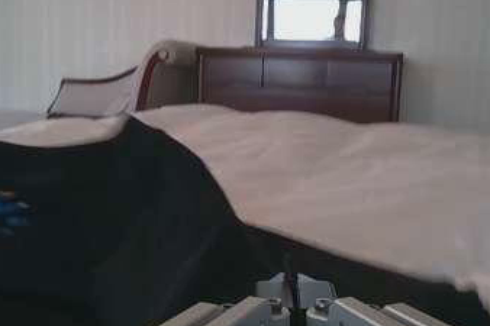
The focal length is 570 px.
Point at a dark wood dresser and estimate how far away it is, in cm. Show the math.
Position in the image: (351, 84)
Endpoints: (199, 76), (398, 88)
Span in pixels = √((398 − 199)² + (88 − 76)²) = 199 px
Actual span ≈ 113.6 cm
Depth = focal length × actual span / span in pixels = 570 × 113.6 / 199 = 325.4 cm
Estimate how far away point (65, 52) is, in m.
4.042
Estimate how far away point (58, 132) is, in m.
0.946
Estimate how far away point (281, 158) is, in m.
0.828
